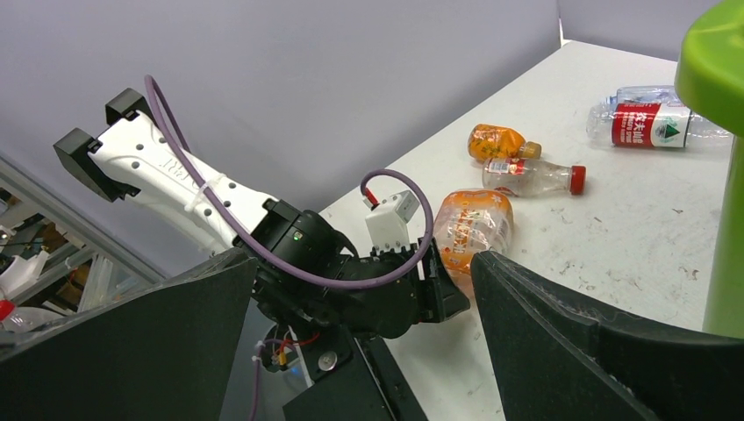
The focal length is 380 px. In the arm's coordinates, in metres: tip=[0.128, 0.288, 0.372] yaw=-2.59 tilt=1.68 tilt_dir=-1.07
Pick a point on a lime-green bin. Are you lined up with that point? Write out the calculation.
Lime-green bin: at (709, 83)
Going straight down, the gripper lands: below the image
Offset right in the image ≈ 0.137 m
Offset up in the image ≈ 0.031 m
Image right, in the arm's axes = (cos(yaw), sin(yaw)) = (cos(-2.59), sin(-2.59)) = (-0.852, -0.524)
Image up, in the arm's axes = (-sin(yaw), cos(yaw)) = (0.524, -0.852)
Move = offset right · image right + offset up · image up = 0.137 · (-0.852, -0.524) + 0.031 · (0.524, -0.852) = (-0.100, -0.098) m
New position = tip + move = (0.128, 0.288) + (-0.100, -0.098) = (0.028, 0.190) m
Distance to move = √((-0.100)² + (-0.098)²) = 0.140 m
Lined up (within 0.02 m)? 0.140 ≥ 0.02, so no
